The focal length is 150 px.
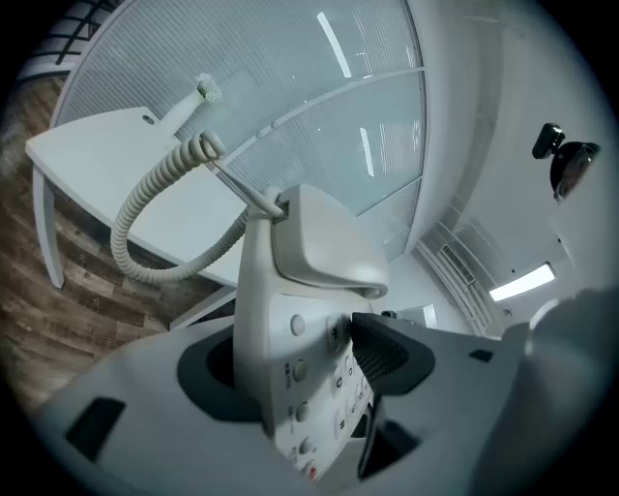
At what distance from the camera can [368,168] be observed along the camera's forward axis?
3.311ft

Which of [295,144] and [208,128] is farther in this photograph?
[295,144]

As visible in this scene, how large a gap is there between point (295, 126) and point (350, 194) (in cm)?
68.1

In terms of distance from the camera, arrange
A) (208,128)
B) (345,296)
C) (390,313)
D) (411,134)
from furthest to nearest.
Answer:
(411,134) → (208,128) → (390,313) → (345,296)

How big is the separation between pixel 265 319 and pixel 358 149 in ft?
3.714

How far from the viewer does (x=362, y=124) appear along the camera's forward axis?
737 millimetres

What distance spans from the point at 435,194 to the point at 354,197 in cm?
148.4

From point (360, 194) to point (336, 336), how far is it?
1.289 meters

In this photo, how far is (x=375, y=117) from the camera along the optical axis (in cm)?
71.9

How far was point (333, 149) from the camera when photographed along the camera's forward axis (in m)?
0.819

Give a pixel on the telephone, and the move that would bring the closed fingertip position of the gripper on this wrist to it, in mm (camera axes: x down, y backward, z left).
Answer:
(304, 329), offset (-17, 50, 11)

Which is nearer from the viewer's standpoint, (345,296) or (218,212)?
(345,296)

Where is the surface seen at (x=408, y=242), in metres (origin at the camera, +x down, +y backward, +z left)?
(-0.083, -2.501, -1.903)

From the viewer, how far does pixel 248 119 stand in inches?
21.27

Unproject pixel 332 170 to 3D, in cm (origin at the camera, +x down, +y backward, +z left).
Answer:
(-52.5, -93.2, -15.3)

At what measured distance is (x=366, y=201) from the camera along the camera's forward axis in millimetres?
1278

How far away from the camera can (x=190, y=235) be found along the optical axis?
1.200 feet

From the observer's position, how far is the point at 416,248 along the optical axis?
9.312 feet
